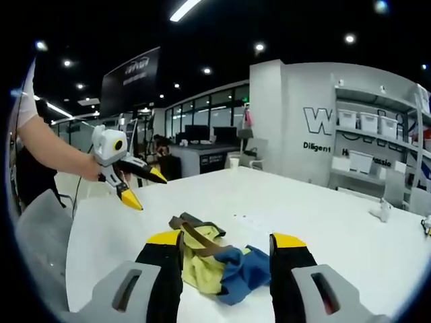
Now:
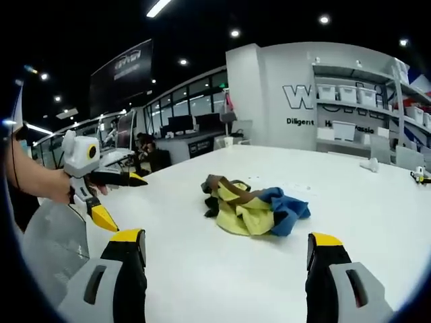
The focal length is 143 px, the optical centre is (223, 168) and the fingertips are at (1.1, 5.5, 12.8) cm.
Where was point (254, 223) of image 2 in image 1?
[205, 279]
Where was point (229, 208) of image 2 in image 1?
[190, 253]
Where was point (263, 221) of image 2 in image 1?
[215, 280]
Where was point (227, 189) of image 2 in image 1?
[190, 235]
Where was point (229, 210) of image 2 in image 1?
[190, 255]
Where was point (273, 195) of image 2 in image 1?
[230, 259]
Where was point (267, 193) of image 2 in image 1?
[224, 255]
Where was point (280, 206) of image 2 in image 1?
[234, 275]
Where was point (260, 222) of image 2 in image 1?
[211, 280]
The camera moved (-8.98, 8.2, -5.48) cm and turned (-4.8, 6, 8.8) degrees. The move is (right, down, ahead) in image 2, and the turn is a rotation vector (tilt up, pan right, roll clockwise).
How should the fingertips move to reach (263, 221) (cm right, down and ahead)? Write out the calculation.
Same point in image 1: (215, 280)
Lens distortion: large, but it has little effect on this depth
Without the rotation = (215, 280) rotated by (4.8, -6, -8.8) degrees = (216, 263)
Disparity in x = 216 - 263 = -47 px
Pixels from centre = 216 - 223 = -7 px
Depth = (focal length * move right - pixels from centre * move ahead) / disparity = (143 * (-8.98) - (-7) * (-5.48)) / (-47) = (-1284.14 - 38.36) / (-47) = -1322.5 / (-47) = 28.1 cm
Right of the camera ≈ 8.5 cm
Down from the camera ≈ 11.2 cm
Offset = (right, down, depth) - fingertips = (8.5, 11.2, 28.1) - (1.1, 5.5, 12.8) = (7.4, 5.7, 15.3) cm
Between the fingers? no
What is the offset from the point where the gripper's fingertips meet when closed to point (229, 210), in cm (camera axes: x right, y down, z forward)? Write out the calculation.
Same point in image 1: (190, 255)
Lens distortion: too large to triangulate
Depth by eye ≈ 33.1 cm
Right of the camera ≈ 1.6 cm
Down from the camera ≈ 10.0 cm
Offset = (right, down, depth) - fingertips = (1.6, 10.0, 33.1) - (1.1, 5.5, 12.8) = (0.5, 4.5, 20.3) cm
Between the fingers? no
